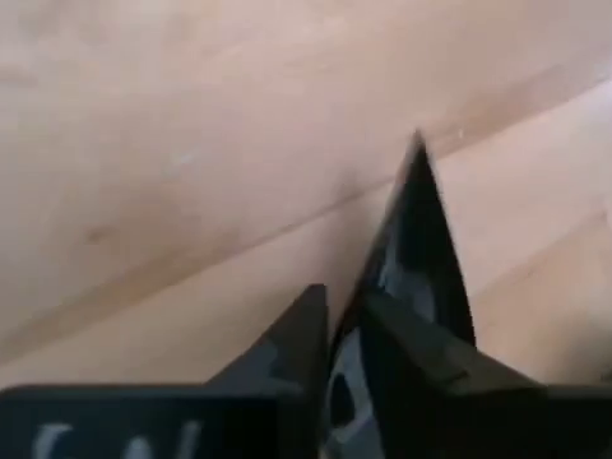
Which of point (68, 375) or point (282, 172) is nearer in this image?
point (68, 375)

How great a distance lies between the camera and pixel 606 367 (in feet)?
0.54

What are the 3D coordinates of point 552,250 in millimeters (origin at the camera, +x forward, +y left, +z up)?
(154, -93, -8)

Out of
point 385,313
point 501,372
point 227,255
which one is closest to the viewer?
point 501,372

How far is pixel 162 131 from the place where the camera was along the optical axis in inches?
4.00

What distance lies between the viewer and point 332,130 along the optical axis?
0.391ft

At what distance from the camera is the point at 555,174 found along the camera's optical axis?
154 mm

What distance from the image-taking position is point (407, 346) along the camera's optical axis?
0.07 metres

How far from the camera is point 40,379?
9.1cm

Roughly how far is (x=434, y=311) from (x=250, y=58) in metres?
0.09

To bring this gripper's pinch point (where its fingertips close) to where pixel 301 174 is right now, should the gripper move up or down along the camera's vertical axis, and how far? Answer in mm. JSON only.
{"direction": "up", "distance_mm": 36}

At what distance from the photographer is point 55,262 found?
0.09 metres

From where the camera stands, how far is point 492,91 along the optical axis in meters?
0.14

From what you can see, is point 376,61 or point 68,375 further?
point 376,61

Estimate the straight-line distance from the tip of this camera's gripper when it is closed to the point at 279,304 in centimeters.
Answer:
1.8

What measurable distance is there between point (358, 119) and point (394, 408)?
81mm

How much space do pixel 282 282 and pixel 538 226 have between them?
10.1 cm

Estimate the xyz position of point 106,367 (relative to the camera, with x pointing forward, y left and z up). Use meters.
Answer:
(0.096, 0.047, -0.033)

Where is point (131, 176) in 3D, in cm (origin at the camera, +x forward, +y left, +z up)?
(9.9, 4.2, 1.3)

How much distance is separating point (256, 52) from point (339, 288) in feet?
0.23

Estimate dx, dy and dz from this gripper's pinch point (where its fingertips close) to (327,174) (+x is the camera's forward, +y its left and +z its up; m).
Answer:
(0.009, 0.004, 0.036)

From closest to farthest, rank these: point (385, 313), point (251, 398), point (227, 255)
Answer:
point (251, 398)
point (385, 313)
point (227, 255)

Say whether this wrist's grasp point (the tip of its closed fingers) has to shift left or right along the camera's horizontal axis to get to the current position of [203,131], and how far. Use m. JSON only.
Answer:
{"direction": "left", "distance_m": 0.036}

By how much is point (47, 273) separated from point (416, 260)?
0.09m

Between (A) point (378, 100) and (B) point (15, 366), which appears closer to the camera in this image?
(B) point (15, 366)

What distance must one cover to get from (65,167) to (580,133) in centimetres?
17.7

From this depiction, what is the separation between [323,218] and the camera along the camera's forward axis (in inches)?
4.64
